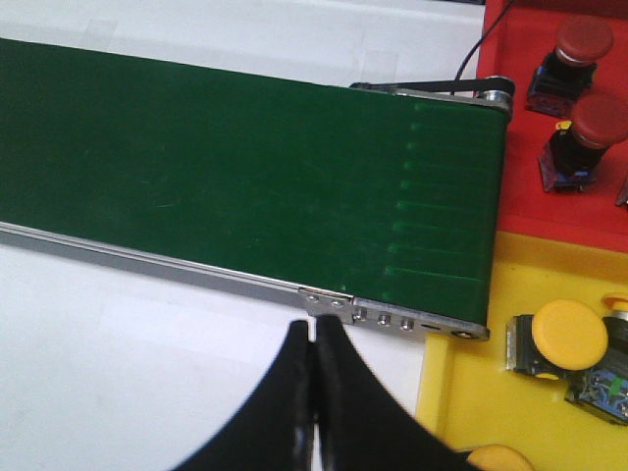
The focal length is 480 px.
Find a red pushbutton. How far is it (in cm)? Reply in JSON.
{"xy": [599, 115], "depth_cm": 30.4}
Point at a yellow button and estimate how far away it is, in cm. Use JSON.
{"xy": [570, 336], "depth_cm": 25.8}
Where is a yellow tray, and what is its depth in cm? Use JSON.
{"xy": [476, 402], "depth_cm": 32.0}
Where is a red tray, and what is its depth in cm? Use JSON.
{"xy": [587, 218], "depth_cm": 36.2}
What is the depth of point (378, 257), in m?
0.29
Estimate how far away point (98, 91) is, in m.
0.36
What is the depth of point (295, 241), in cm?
30.4
